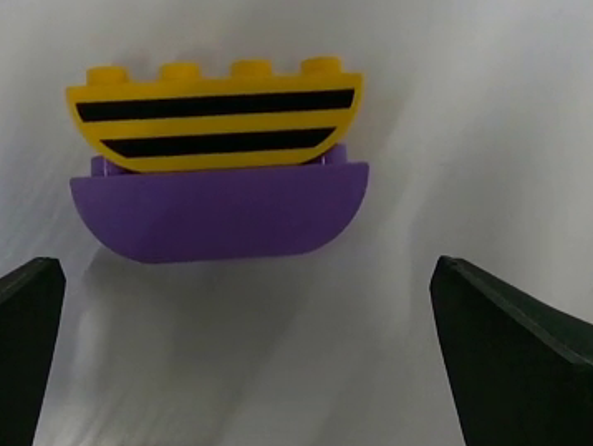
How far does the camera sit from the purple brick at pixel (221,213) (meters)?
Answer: 0.137
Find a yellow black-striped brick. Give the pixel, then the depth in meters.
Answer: (212,113), 0.136 m
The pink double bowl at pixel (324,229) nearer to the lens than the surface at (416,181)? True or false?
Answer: no pink double bowl visible
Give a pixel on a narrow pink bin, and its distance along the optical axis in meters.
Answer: no narrow pink bin in view
